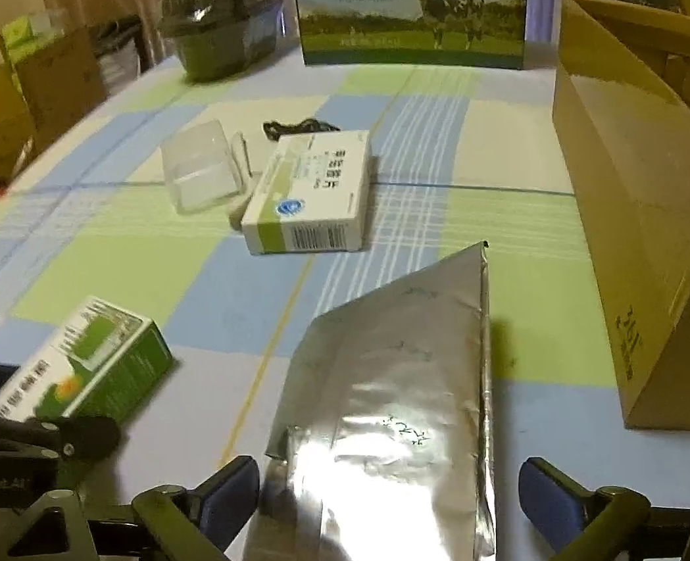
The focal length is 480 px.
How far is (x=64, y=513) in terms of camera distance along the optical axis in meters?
0.071

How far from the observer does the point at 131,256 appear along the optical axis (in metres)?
0.328

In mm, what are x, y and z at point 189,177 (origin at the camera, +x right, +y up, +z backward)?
(-126, 85, -383)

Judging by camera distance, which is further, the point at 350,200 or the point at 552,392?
the point at 350,200

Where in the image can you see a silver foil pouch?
(392,404)

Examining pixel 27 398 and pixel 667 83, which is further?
pixel 667 83

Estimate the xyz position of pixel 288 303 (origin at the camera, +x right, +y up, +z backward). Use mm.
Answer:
(-31, -12, -269)

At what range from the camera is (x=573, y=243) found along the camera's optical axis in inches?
11.23

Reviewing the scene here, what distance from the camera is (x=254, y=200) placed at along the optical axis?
1.022 ft

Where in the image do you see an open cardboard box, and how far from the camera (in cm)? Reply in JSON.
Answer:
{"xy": [687, 221], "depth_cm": 13.6}

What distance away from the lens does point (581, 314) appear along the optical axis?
240mm

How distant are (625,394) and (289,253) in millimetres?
207

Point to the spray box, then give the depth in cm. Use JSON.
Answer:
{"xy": [108, 351], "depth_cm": 21.4}

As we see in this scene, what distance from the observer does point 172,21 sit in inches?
20.81

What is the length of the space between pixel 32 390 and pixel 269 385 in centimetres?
12.0

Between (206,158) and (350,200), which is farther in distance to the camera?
(206,158)

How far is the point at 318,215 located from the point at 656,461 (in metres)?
0.222

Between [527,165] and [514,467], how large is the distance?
0.257 m

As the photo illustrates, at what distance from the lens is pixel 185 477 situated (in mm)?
193

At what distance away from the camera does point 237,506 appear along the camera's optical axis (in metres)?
0.111
